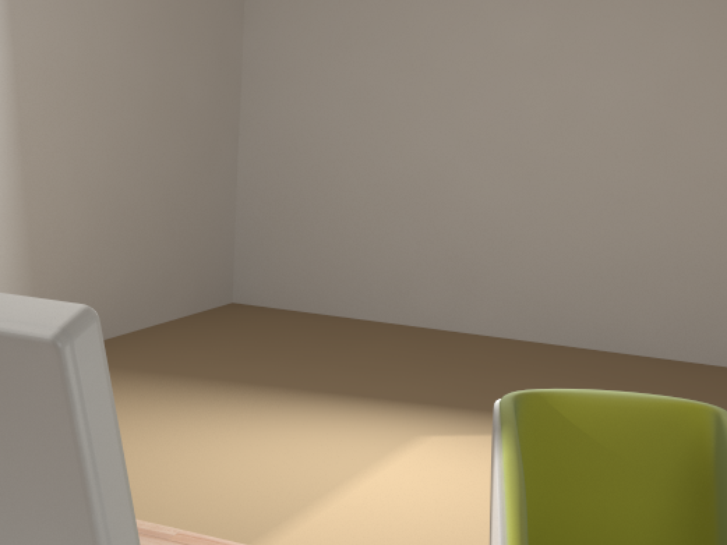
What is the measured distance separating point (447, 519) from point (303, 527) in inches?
17.3

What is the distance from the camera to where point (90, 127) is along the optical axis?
5698mm

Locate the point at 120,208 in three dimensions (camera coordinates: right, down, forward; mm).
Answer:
(-1188, -306, 6017)

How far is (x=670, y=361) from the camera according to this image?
6184mm

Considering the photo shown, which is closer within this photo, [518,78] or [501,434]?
[501,434]

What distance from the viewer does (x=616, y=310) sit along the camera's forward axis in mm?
6299

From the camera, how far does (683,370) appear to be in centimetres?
601

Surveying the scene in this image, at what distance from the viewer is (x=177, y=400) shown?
5.00 meters

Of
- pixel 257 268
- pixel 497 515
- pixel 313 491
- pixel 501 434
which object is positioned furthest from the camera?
pixel 257 268

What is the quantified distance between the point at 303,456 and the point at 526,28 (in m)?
2.86

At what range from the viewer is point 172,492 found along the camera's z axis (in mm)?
3937

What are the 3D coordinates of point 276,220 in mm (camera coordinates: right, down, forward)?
(-487, -288, 6993)

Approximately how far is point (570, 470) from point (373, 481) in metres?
2.26

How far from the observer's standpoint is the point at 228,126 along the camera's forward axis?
6898mm

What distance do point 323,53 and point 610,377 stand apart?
7.60ft

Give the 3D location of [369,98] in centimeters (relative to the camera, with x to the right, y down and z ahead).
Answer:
(3, -94, 668)

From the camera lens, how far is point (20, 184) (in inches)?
208

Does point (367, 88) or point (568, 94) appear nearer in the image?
point (568, 94)

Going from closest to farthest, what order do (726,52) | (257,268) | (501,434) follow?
(501,434), (726,52), (257,268)

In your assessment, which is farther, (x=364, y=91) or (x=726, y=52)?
(x=364, y=91)

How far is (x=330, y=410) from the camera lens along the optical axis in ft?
16.3

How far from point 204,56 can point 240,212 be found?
98 cm

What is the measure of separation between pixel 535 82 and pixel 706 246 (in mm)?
1138
